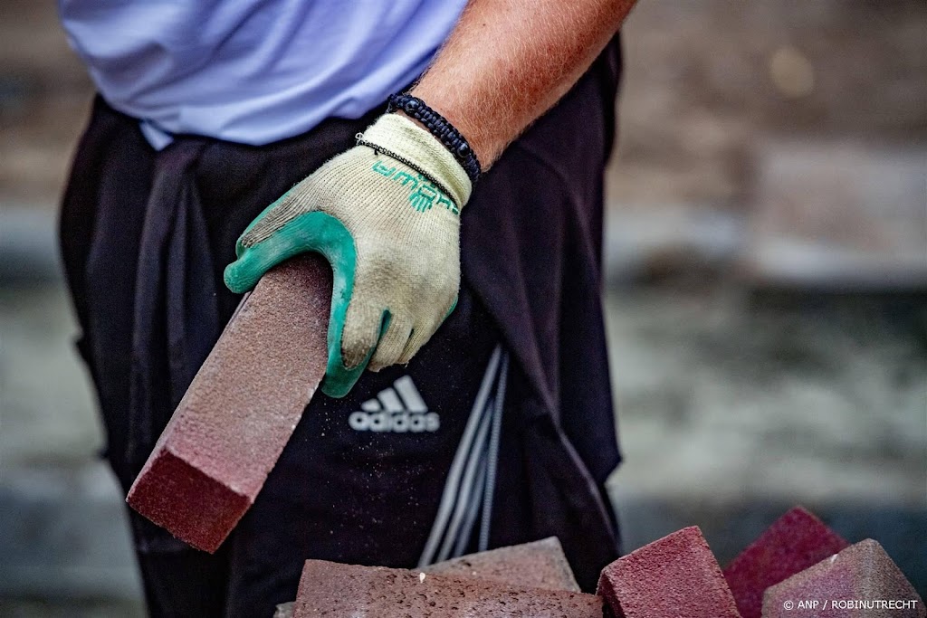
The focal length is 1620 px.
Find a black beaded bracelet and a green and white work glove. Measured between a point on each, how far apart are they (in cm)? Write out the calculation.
Black beaded bracelet: pixel (438, 130), depth ≈ 101.5 cm
Green and white work glove: pixel (370, 244), depth ≈ 94.2 cm
Offset in the image plane ≈ 8.4 cm
Depth offset = 101.5 - 94.2 = 7.3 cm
Straight-line distance = √(offset in the image plane² + depth offset²) = √(8.4² + 7.3²) = 11.1 cm
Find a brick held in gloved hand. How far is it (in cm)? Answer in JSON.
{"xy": [241, 408], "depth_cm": 93.7}
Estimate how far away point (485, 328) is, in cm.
111.2
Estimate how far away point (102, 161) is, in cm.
119.9
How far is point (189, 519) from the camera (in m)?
0.937
